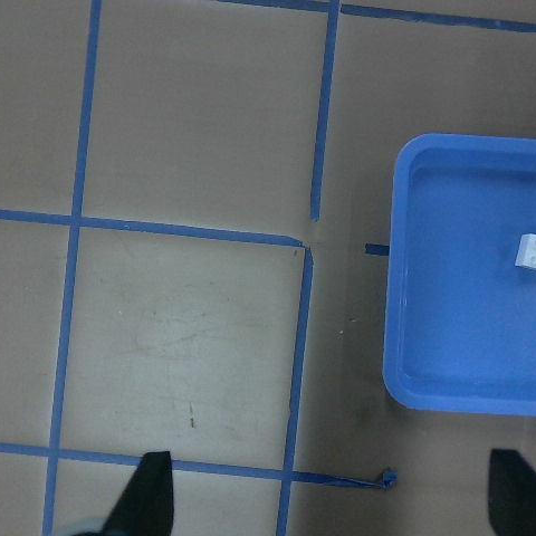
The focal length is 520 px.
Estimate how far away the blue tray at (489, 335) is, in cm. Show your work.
Actual span ~ 26.1 cm
Edge pixels: (514, 413), (528, 140)
Span in the image = sqrt((528 - 514)**2 + (413 - 140)**2) = 273 px
Depth = focal length * actual span / span in the image = 520 * 26.1 / 273 = 49.7 cm
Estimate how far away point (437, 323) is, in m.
0.525
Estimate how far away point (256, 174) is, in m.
0.524
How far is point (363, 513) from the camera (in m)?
0.526
